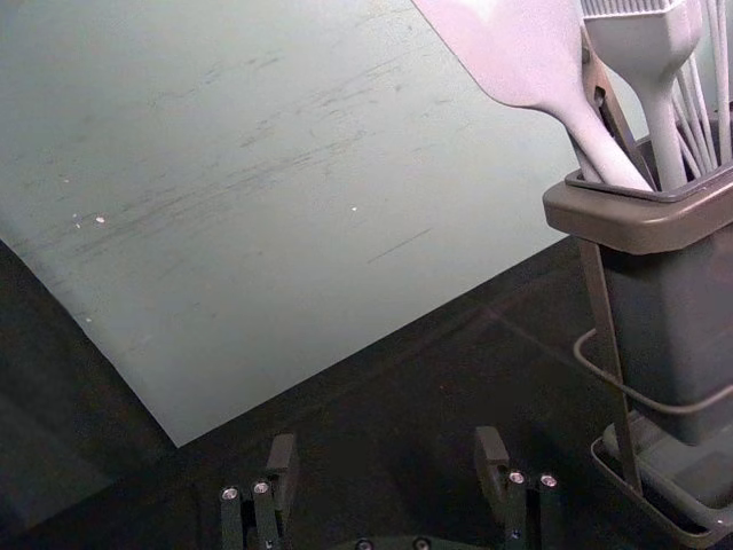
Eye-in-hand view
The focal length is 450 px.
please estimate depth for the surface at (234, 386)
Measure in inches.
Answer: 28.2 in
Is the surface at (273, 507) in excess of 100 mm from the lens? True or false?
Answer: true
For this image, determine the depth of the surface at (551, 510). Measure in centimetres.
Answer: 13.6 cm
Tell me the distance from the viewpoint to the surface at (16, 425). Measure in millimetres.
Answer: 525 mm
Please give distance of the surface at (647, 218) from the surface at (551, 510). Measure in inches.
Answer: 4.1 in
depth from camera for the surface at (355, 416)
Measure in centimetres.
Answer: 42.7 cm
